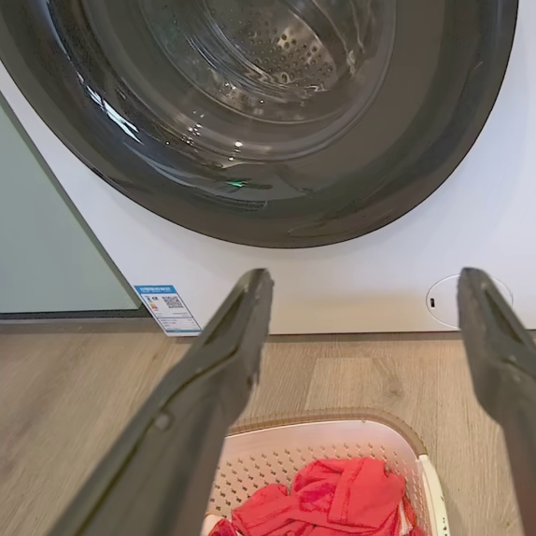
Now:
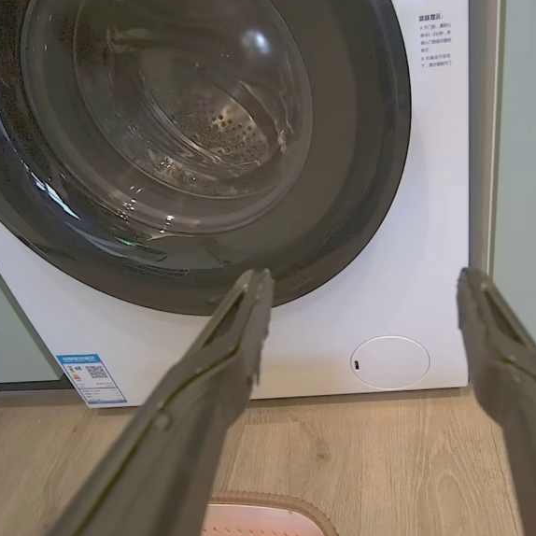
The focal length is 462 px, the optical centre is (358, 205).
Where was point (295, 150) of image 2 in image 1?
[368, 71]
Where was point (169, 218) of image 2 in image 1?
[237, 144]
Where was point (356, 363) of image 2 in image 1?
[431, 301]
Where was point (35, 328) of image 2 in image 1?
[112, 258]
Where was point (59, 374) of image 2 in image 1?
[137, 304]
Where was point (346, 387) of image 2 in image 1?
[421, 324]
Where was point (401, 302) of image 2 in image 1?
[485, 237]
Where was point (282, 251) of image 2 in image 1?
[358, 180]
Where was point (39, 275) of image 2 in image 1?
[112, 205]
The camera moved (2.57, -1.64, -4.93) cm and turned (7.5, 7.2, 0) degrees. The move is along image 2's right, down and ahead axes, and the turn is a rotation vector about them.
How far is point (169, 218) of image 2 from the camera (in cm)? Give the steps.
In image 1: (237, 144)
Lens distortion: small
Corrected for the turn = (237, 144) rotated by (-7.5, -7.2, 0) degrees = (174, 204)
Disparity in y = 204 − 218 = -14 px
Pixels from centre = 204 − 205 = -1 px
Depth = (focal length × move down − pixels from centre × move ahead) ÷ disparity = (462 × (-1.64) − (-1) × (-4.93)) ÷ (-14) = (-757.68 − 4.93) ÷ (-14) = -762.61 ÷ (-14) = 54.5 cm
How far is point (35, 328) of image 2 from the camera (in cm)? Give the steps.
In image 1: (112, 258)
Lens distortion: too large to triangulate
Depth ≈ 63.1 cm
